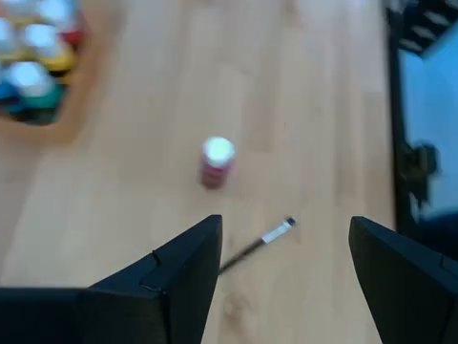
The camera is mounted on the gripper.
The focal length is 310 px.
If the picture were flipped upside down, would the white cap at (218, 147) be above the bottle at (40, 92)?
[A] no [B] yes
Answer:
[B]
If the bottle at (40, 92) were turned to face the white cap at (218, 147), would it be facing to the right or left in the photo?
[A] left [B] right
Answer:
[B]
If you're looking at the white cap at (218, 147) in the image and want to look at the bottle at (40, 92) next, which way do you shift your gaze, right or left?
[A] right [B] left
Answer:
[B]
